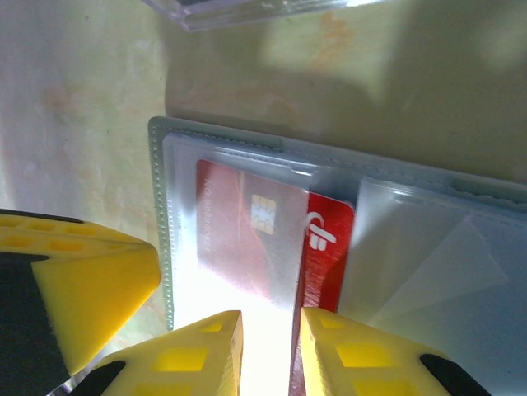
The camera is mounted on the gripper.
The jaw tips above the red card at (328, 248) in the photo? No.
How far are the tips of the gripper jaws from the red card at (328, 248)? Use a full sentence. The Euclidean distance from the gripper fingertips to the red card at (328, 248) is 0.028 m.
